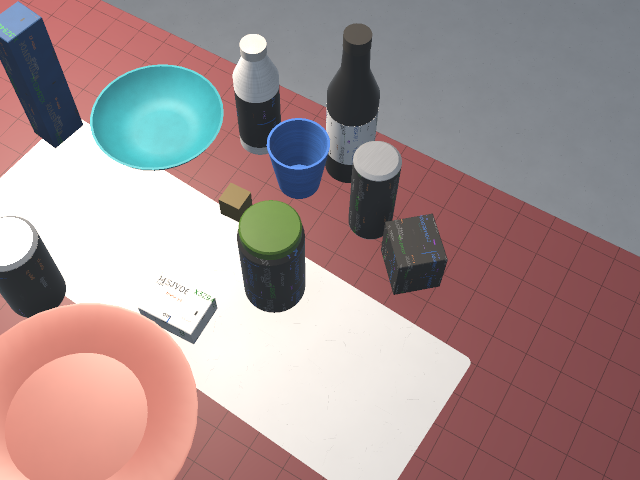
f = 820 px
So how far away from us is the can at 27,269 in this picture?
84.9 cm
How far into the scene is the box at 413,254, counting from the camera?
90.7 cm
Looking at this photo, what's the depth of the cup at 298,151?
102.2 cm
